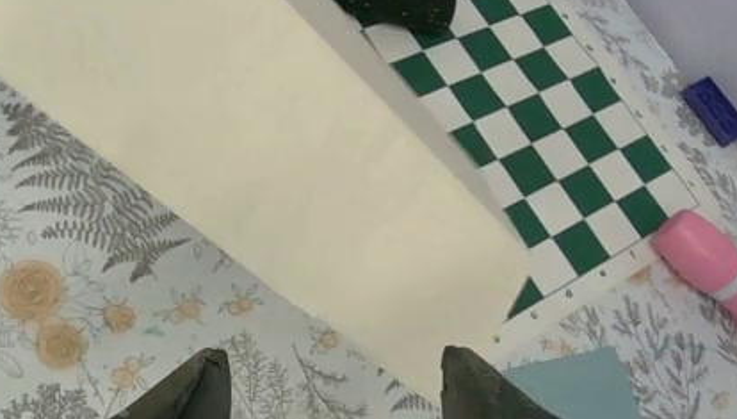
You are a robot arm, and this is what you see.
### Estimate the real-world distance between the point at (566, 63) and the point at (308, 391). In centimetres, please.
37.8cm.

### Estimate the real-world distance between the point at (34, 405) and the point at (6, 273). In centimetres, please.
8.6cm.

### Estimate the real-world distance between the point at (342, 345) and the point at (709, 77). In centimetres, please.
43.3cm.

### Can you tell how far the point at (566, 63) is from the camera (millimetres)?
688mm.

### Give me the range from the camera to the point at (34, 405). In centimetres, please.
43.9cm.

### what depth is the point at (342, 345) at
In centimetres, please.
51.3cm.

